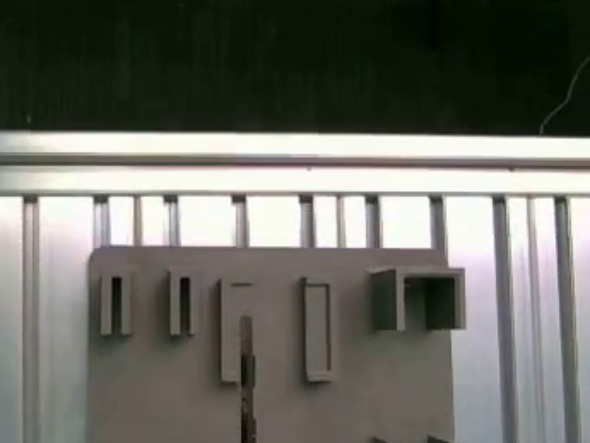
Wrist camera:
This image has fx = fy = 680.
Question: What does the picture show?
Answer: A grey plate with several raised rectangular holders lies on a shiny, grooved metal surface, with a dark area behind it.

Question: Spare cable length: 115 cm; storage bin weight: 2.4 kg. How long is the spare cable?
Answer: The spare cable is 115 cm long.

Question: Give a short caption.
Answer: Grey slotted fixture on metal rails

Question: Distance of point (327, 383) from the lens, in inches?
Answer: 15.1

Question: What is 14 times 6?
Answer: 84

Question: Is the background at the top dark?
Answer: Yes, it's nearly black.

